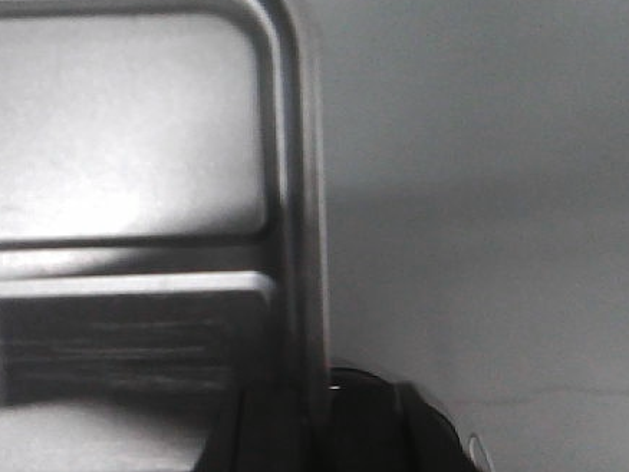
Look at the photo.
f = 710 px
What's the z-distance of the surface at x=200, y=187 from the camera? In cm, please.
approx. 12.1 centimeters
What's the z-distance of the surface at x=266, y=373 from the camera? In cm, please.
approx. 12.4 centimeters
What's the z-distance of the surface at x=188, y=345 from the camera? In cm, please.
approx. 12.6 centimeters
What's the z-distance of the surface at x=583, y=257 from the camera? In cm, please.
approx. 90.6 centimeters
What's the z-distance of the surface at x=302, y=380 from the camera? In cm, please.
approx. 11.7 centimeters
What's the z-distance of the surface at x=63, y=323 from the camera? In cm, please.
approx. 12.6 centimeters
